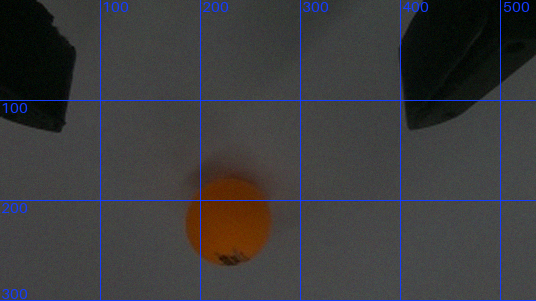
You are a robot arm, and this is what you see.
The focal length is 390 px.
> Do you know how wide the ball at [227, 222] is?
For the ball at [227, 222], the width is 1.5 inches.
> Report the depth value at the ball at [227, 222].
The estimated depth of the ball at [227, 222] from the camera is 6.5 inches.
